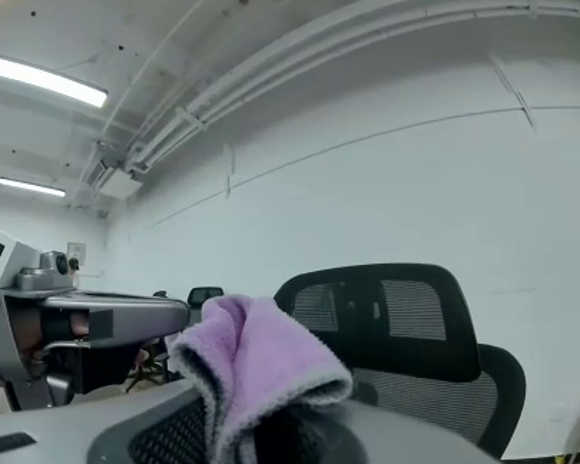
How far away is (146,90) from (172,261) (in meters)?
2.155

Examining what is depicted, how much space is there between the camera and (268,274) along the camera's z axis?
1658 mm

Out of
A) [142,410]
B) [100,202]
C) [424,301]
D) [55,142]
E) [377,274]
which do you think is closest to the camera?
[142,410]

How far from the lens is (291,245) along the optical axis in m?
1.630

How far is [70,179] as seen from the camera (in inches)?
112.06

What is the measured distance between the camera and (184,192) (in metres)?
2.500

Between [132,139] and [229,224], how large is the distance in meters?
2.028

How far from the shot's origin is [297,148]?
1.829m

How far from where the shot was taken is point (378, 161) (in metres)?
1.473

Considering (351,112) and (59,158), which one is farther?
(59,158)

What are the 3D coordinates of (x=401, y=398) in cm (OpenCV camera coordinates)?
(19.0, 24.6, 27.3)

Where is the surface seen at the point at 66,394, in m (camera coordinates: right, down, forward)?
(-0.152, 0.110, 0.073)

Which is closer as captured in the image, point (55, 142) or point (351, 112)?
point (351, 112)

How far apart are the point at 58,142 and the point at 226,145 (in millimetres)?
2770

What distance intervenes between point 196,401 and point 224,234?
202.4 centimetres

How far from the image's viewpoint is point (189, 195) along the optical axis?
2420 mm

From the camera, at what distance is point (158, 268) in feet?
8.030
